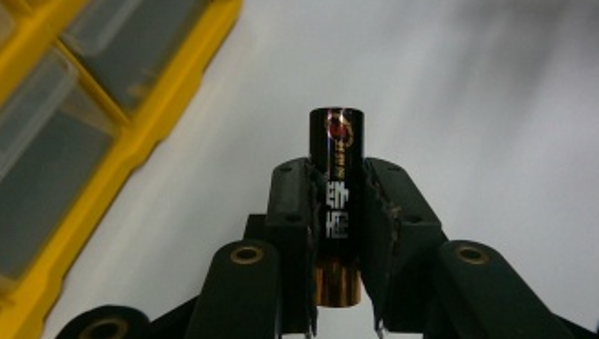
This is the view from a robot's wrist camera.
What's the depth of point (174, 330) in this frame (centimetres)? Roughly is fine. 6 centimetres
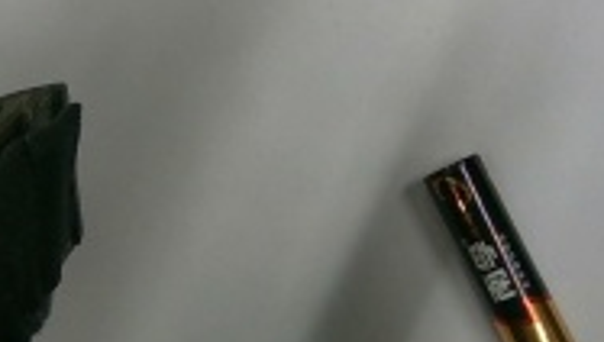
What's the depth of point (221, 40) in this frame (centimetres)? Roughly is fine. 18 centimetres
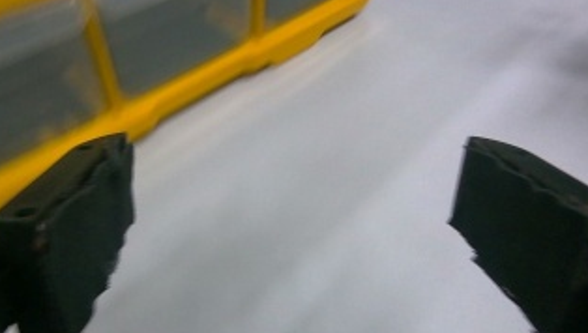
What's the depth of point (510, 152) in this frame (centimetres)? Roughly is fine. 9 centimetres
